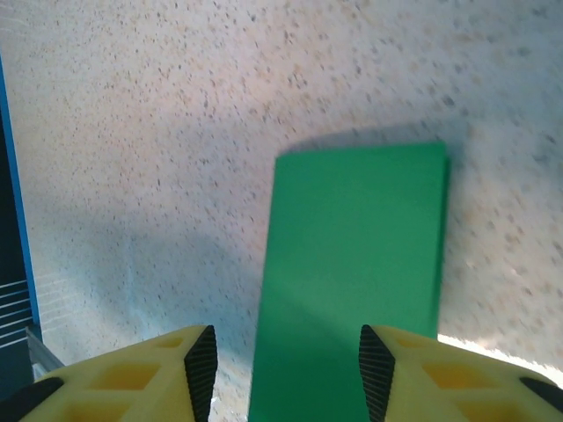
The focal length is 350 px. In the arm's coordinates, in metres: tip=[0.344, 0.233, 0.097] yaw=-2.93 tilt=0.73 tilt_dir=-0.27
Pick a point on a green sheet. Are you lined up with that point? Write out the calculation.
Green sheet: pixel (358, 213)
Going straight down, the gripper lands at: (401, 266)
Gap right in the picture ≈ -0.019 m
Gap up in the picture ≈ 0.025 m
Picture right, in the arm's axes = (cos(yaw), sin(yaw)) = (cos(-2.93), sin(-2.93)) = (-0.978, -0.210)
Picture up, in the arm's axes = (-sin(yaw), cos(yaw)) = (0.210, -0.978)
Move = gap right · picture right + gap up · picture up = -0.019 · (-0.978, -0.210) + 0.025 · (0.210, -0.978) = (0.024, -0.020) m
Goal = tip + move = (0.344, 0.233) + (0.024, -0.020) = (0.368, 0.213) m
Length of the move = √(0.024² + (-0.020)²) = 0.031 m
Lined up (within 0.02 m)? 0.031 ≥ 0.02, so no
